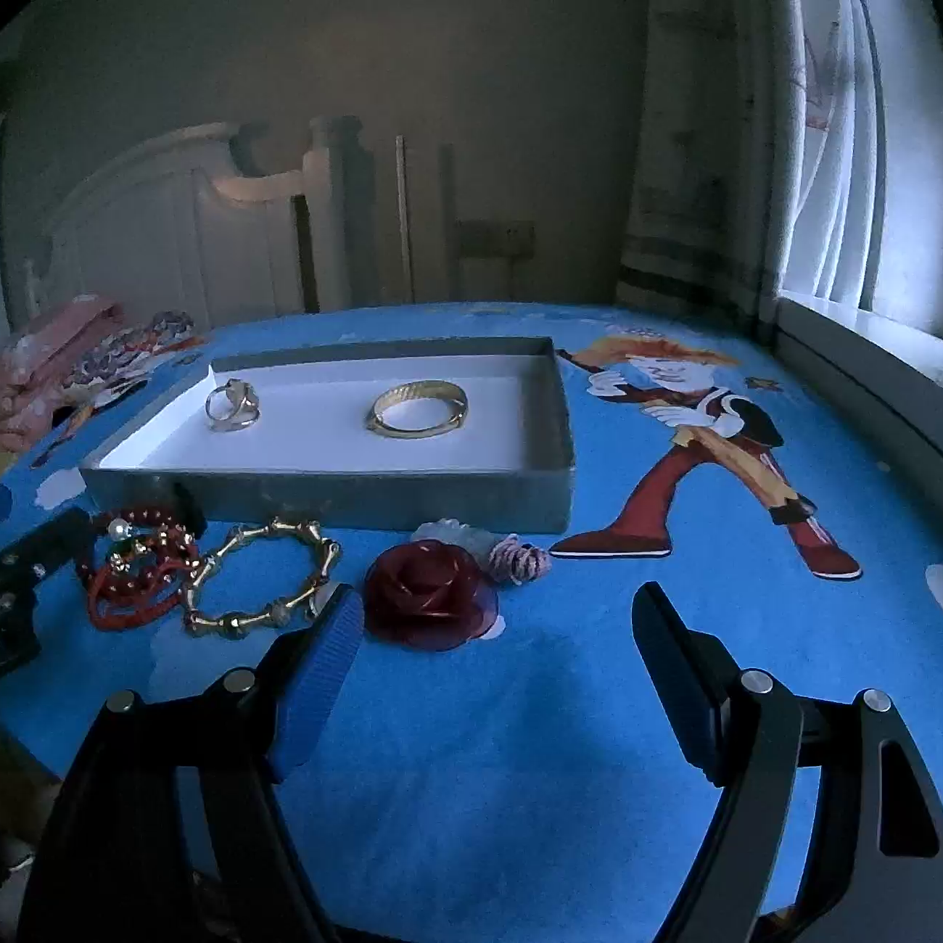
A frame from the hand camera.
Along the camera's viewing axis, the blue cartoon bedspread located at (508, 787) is 103 millimetres out.
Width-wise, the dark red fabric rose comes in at 47 millimetres.
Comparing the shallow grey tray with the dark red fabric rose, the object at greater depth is the shallow grey tray.
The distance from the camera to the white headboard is 835 millimetres.
